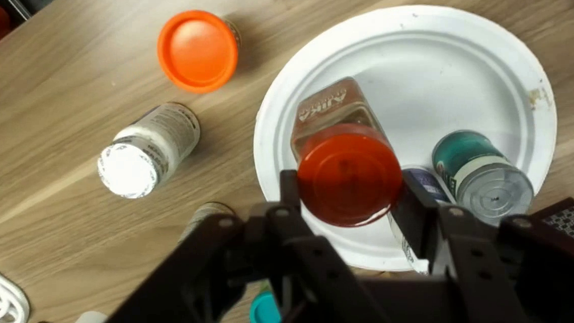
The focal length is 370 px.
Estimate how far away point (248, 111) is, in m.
0.300
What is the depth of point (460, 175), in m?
0.245
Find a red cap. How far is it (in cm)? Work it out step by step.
Pixel: (351, 169)
Endpoints: (298, 180), (402, 180)
Size in the image = 402 - 298 = 104 px
True size: about 4.2 cm
Depth = focal length * true size / size in the image = 370 * 4.2 / 104 = 14.9 cm
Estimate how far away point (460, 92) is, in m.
0.274
